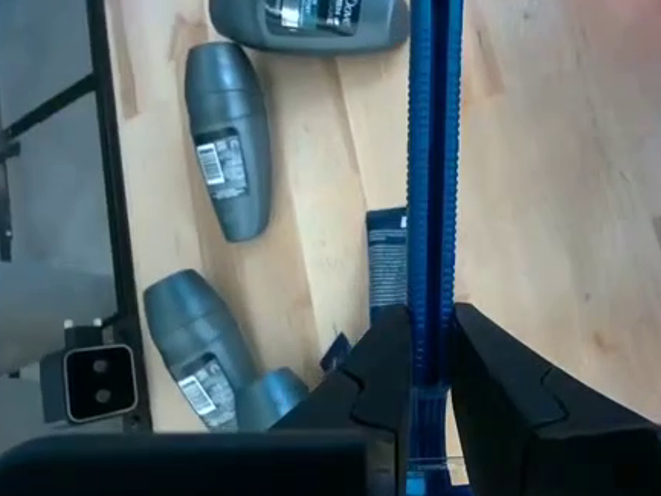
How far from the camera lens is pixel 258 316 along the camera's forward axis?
0.306 meters

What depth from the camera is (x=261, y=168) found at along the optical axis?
0.293 m

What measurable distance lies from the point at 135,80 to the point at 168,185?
9.3 centimetres

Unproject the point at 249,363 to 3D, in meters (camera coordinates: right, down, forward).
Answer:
(-0.044, 0.065, 0.286)

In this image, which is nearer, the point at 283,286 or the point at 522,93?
the point at 522,93

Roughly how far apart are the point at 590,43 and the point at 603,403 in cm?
21.4

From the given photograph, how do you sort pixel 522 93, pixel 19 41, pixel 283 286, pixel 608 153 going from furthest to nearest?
pixel 19 41, pixel 283 286, pixel 522 93, pixel 608 153

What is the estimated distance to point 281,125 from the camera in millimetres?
310

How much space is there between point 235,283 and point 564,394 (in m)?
0.270

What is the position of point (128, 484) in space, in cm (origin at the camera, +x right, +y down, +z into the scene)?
(-1.4, 1.7, 3.7)

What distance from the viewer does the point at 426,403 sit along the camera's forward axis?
0.100 m

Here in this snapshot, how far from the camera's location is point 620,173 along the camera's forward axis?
20.5 cm

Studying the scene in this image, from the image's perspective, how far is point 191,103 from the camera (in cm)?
29.1

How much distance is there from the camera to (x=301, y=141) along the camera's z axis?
0.986 ft

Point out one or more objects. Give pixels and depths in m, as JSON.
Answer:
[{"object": "thin blue razor", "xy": [429, 157], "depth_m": 0.098}]

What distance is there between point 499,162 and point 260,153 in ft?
0.445

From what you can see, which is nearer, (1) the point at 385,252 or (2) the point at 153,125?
(1) the point at 385,252

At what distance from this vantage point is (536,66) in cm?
23.0
